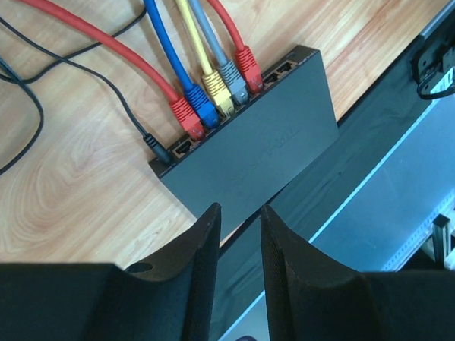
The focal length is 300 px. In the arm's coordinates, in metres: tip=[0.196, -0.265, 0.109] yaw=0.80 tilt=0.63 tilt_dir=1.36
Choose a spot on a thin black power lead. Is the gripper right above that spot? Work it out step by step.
Thin black power lead: at (10, 71)
Going straight down, the gripper lands at: (169, 136)
Offset right in the picture ≈ -0.082 m
Offset up in the picture ≈ 0.058 m
Picture right, in the arm's axes = (cos(yaw), sin(yaw)) = (cos(0.80), sin(0.80)) = (0.697, 0.717)
Picture up, in the arm's axes = (-sin(yaw), cos(yaw)) = (-0.717, 0.697)
Move = offset right × picture right + offset up × picture up = -0.082 × (0.697, 0.717) + 0.058 × (-0.717, 0.697) = (-0.099, -0.018) m
Goal = tip + move = (0.196, -0.265) + (-0.099, -0.018) = (0.097, -0.283) m
Length of the move = √((-0.099)² + (-0.018)²) = 0.101 m
Lined up (within 0.02 m)? 0.101 ≥ 0.02, so no
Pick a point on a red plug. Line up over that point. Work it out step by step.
Red plug: at (248, 65)
Going straight down, the gripper lands at: (169, 136)
Offset right in the picture ≈ 0.059 m
Offset up in the picture ≈ 0.050 m
Picture right, in the arm's axes = (cos(yaw), sin(yaw)) = (cos(0.80), sin(0.80)) = (0.697, 0.717)
Picture up, in the arm's axes = (-sin(yaw), cos(yaw)) = (-0.717, 0.697)
Move = offset right × picture right + offset up × picture up = 0.059 × (0.697, 0.717) + 0.050 × (-0.717, 0.697) = (0.005, 0.077) m
Goal = tip + move = (0.196, -0.265) + (0.005, 0.077) = (0.201, -0.188) m
Length of the move = √(0.005² + 0.077²) = 0.077 m
Lined up before the move (within 0.02 m)? 0.077 ≥ 0.02, so no
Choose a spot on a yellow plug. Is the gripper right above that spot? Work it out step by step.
Yellow plug: at (219, 93)
Going straight down, the gripper lands at: (169, 136)
Offset right in the picture ≈ 0.035 m
Offset up in the picture ≈ 0.033 m
Picture right, in the arm's axes = (cos(yaw), sin(yaw)) = (cos(0.80), sin(0.80)) = (0.697, 0.717)
Picture up, in the arm's axes = (-sin(yaw), cos(yaw)) = (-0.717, 0.697)
Move = offset right × picture right + offset up × picture up = 0.035 × (0.697, 0.717) + 0.033 × (-0.717, 0.697) = (0.001, 0.048) m
Goal = tip + move = (0.196, -0.265) + (0.001, 0.048) = (0.197, -0.217) m
Length of the move = √(0.001² + 0.048²) = 0.048 m
Lined up (within 0.02 m)? 0.048 ≥ 0.02, so no
